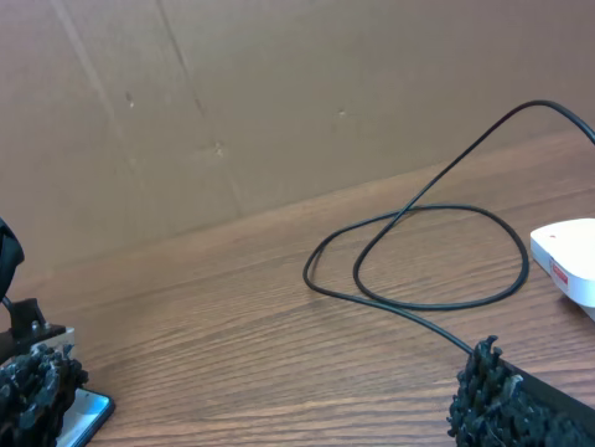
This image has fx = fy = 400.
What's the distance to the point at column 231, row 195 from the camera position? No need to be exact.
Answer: 64 cm
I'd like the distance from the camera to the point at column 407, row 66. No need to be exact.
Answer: 54 cm
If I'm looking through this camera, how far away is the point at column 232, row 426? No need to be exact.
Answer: 31 cm
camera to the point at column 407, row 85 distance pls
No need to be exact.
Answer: 55 cm
